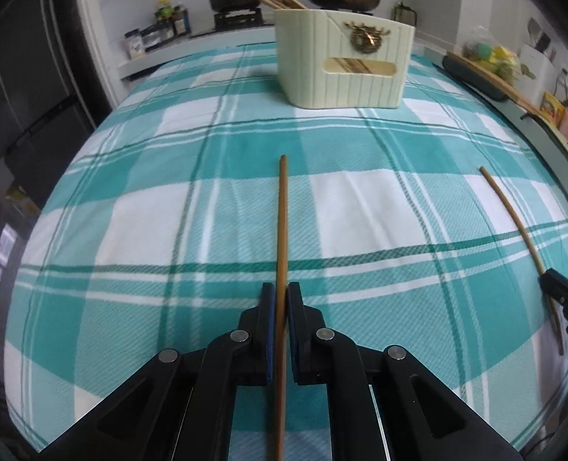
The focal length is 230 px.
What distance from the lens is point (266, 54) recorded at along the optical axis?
1.393 feet

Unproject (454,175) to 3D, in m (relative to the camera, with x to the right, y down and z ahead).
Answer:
(0.170, -0.054, 0.179)

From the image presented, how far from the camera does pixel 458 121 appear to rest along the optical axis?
250 mm

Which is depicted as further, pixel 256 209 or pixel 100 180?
pixel 100 180

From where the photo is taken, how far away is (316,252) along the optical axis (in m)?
0.139

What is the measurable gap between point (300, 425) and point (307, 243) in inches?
4.18

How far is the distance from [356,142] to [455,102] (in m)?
0.315

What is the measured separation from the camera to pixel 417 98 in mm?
281

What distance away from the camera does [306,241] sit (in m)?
0.144

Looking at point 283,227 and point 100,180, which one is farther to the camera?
point 100,180

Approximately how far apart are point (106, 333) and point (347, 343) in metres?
0.145

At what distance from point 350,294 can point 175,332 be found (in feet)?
0.333

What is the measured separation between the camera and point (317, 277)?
130 mm

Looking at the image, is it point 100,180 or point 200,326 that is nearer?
point 200,326

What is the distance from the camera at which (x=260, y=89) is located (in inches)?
11.23

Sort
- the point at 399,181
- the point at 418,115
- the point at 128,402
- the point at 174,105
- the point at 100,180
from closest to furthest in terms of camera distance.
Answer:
the point at 128,402
the point at 399,181
the point at 100,180
the point at 418,115
the point at 174,105

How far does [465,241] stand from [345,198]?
0.104 metres

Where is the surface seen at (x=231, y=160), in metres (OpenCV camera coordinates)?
(-0.046, -0.061, 0.192)

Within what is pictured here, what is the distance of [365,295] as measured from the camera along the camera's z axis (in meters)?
0.122

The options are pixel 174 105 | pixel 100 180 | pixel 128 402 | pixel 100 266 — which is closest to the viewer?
pixel 128 402

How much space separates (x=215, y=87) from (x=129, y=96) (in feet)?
0.827

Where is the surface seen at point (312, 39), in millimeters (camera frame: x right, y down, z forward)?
(30, -191, 171)

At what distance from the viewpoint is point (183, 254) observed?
14.1 cm
